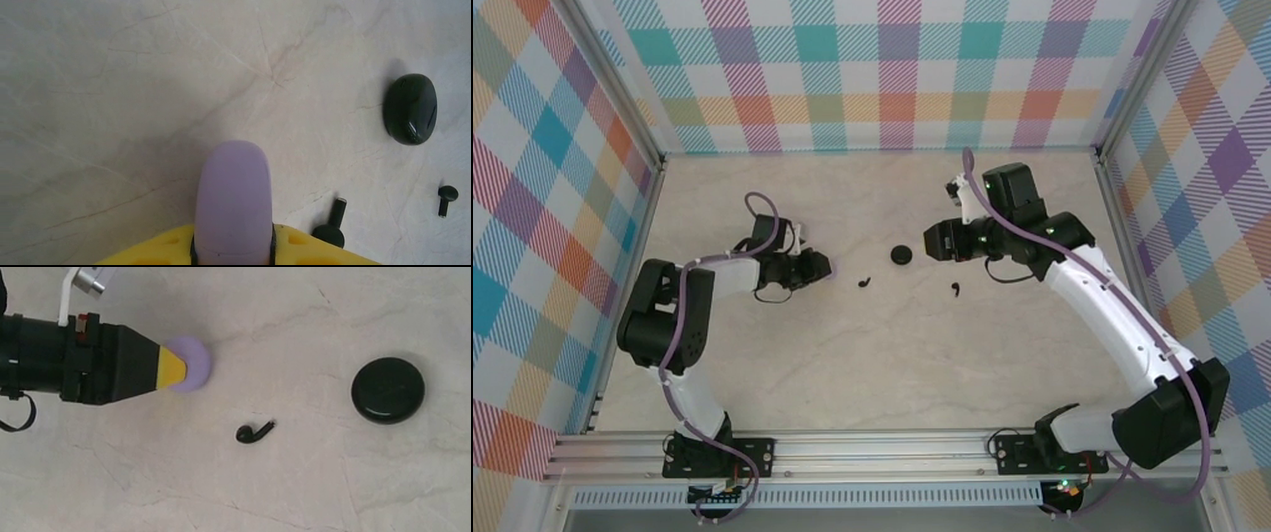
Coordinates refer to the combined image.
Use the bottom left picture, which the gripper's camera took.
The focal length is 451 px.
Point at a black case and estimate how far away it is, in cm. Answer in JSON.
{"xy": [387, 390], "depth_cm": 31.5}
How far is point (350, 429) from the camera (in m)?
0.34
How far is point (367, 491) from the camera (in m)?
0.32
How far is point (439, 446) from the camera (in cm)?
30.8
